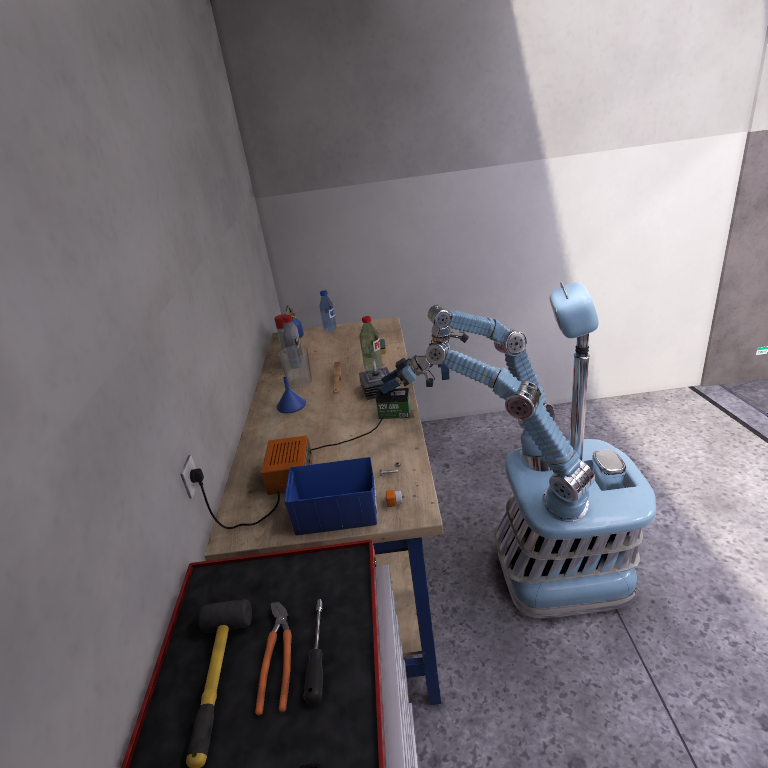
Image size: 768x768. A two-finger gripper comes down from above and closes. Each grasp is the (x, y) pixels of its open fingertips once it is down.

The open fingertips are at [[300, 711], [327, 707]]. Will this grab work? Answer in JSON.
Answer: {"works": false, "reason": "slips"}

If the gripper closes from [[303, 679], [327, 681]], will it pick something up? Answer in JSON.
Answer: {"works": true}

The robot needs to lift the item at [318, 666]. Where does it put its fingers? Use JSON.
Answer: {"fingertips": [[302, 680], [328, 677]]}

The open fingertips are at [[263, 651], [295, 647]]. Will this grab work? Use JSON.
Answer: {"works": true}

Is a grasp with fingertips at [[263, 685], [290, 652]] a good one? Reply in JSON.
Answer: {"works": false, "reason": "too_narrow"}

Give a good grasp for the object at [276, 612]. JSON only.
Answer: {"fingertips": [[261, 656], [296, 652]]}

